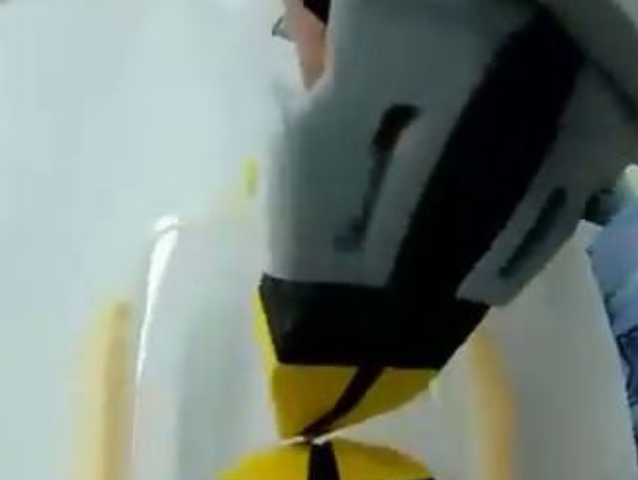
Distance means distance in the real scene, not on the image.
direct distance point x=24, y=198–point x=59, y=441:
19 centimeters
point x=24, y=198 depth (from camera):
26 centimeters
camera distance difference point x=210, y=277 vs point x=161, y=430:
5 centimeters
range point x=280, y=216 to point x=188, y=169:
24 centimeters
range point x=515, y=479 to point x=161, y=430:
19 centimeters
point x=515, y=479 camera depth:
18 centimeters
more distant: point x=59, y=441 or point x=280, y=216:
point x=59, y=441
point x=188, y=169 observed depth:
28 centimeters
